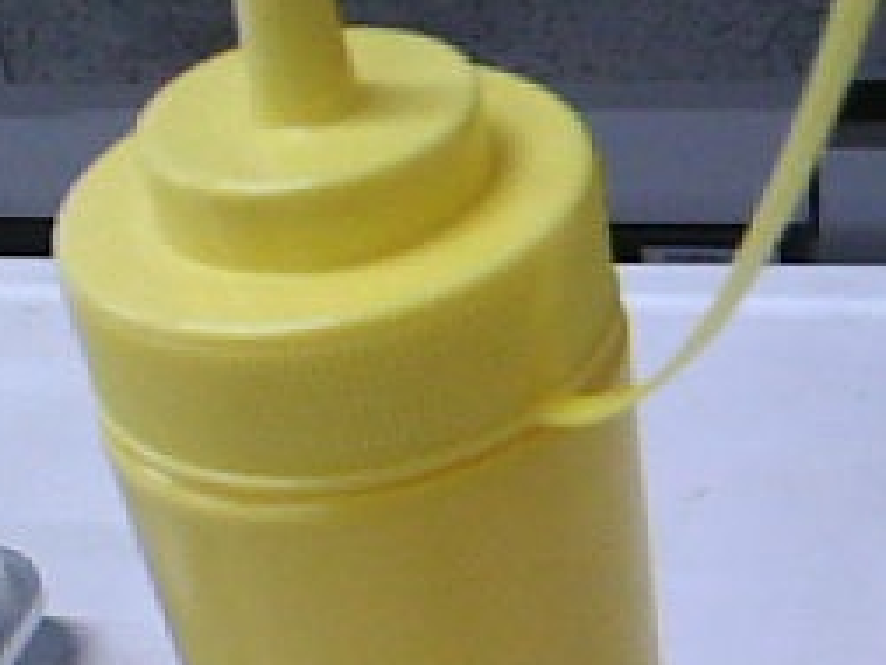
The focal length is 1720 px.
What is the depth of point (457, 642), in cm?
19.9
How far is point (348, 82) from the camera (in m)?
0.182
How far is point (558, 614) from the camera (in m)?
0.207
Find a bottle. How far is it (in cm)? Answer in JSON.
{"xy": [337, 267], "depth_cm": 17.6}
